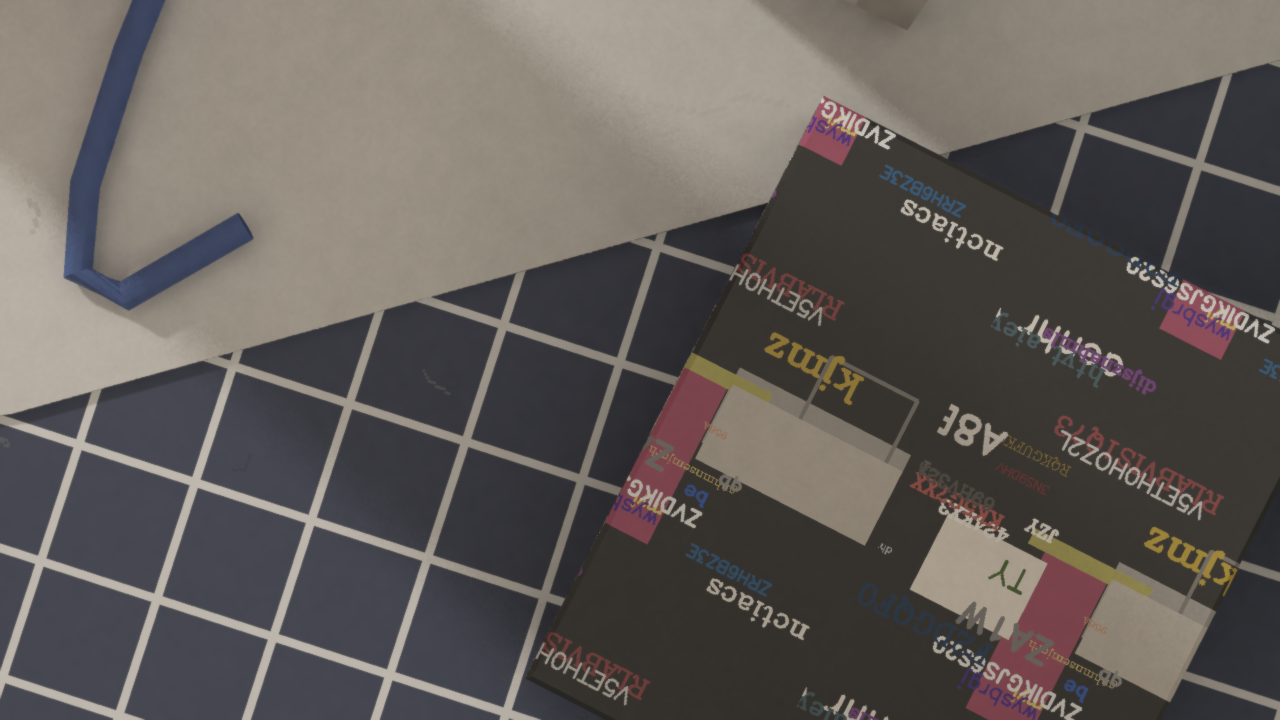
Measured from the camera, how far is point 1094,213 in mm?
389

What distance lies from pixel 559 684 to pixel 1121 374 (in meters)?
0.087

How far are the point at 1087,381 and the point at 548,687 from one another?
0.084 m

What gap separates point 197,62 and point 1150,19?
5.50 inches

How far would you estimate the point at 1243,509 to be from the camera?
35.9 cm

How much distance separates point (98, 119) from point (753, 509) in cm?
11.2

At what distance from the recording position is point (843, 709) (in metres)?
0.359

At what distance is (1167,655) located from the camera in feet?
1.177

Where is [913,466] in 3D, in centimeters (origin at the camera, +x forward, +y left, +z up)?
(35.9, -3.7, -1.4)

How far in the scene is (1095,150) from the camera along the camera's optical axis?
0.389m

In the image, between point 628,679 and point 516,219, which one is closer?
point 628,679

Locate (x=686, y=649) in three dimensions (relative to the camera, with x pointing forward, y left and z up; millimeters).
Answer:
(359, -6, -39)

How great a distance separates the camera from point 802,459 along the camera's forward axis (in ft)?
1.179

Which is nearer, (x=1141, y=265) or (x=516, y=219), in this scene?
(x=1141, y=265)

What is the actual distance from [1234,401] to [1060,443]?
2.4 centimetres

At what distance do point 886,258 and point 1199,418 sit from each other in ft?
0.156

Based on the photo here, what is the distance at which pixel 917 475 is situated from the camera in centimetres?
35.9

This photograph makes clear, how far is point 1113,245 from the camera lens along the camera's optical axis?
36.0 cm

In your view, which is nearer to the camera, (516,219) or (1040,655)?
(1040,655)

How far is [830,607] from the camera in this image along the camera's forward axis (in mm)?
359

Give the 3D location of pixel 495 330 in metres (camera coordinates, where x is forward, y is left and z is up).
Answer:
(0.389, 0.021, 0.004)
